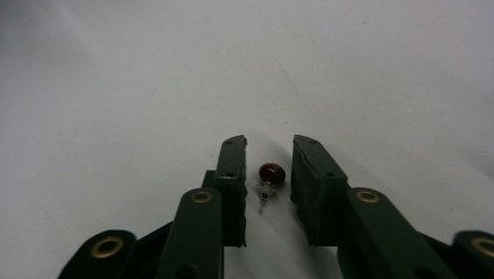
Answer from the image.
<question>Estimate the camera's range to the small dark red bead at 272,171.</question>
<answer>approximately 10.4 centimeters</answer>
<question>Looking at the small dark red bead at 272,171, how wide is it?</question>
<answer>approximately 1.1 centimeters</answer>
